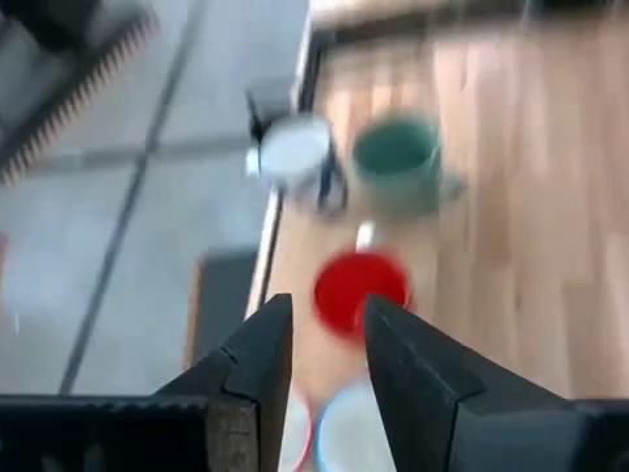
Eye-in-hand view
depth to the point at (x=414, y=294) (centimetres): 46
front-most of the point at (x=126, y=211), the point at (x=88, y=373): point at (x=88, y=373)
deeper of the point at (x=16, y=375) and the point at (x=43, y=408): point at (x=16, y=375)
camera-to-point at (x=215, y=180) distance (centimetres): 191
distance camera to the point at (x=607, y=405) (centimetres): 4
